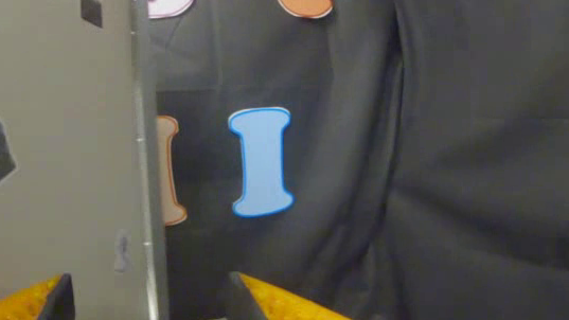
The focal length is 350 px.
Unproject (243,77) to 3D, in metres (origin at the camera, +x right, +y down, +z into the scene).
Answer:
(-0.095, -0.231, 0.834)

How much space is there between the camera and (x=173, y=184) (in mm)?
813

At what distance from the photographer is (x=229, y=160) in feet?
2.78

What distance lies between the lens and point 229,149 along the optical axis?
2.768ft

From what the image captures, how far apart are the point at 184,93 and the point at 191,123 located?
0.277ft

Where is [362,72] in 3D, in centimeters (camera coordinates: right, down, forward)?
(22.4, -25.7, 90.1)

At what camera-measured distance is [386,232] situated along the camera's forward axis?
1.00 m

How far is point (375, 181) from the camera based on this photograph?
0.96 metres

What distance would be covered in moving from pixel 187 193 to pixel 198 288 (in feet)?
1.05

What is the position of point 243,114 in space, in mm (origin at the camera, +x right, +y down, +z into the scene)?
(-99, -126, 842)

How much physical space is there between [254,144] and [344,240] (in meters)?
0.42

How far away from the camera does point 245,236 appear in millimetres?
889

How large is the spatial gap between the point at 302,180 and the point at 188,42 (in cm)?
49.4

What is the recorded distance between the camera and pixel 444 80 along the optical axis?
0.84 m

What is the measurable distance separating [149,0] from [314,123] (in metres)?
0.56

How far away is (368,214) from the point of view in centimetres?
98.2

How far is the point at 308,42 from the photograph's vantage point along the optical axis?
0.88m

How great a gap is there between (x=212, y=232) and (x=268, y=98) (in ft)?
1.36
